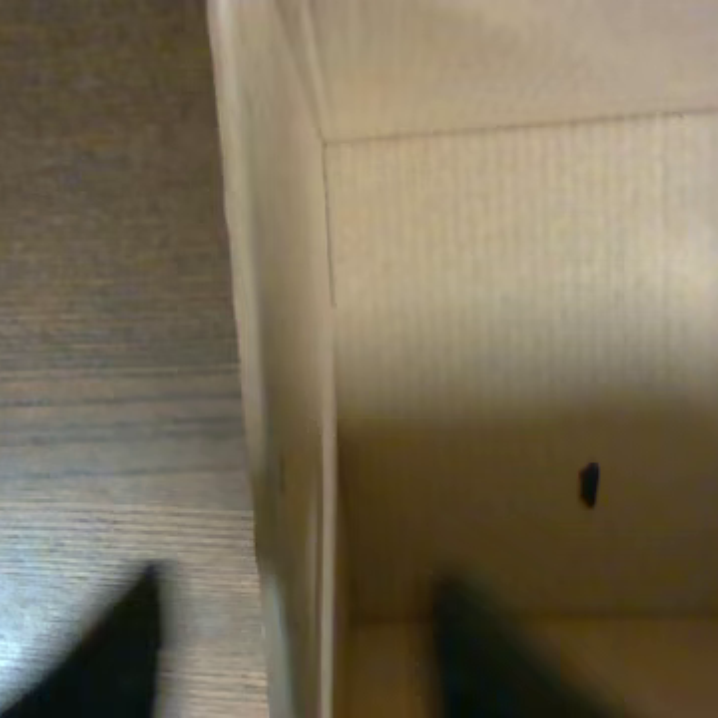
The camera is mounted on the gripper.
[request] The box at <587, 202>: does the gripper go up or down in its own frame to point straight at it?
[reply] up
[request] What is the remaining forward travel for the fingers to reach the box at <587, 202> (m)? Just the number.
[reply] 0.097
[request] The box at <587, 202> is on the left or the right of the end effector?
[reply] right
